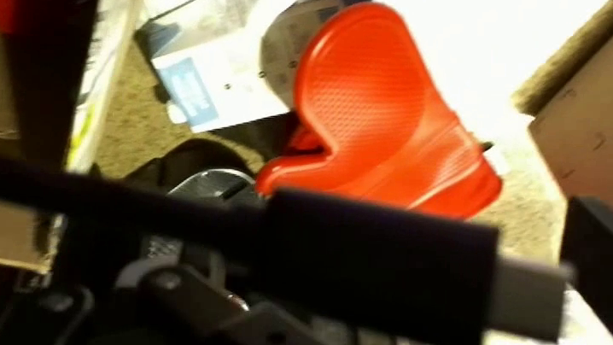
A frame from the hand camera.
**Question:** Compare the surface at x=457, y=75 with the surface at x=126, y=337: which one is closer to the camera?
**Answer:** the surface at x=126, y=337

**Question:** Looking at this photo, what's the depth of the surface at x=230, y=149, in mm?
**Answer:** 656 millimetres

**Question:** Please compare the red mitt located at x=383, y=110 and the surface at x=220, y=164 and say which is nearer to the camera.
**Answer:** the red mitt located at x=383, y=110

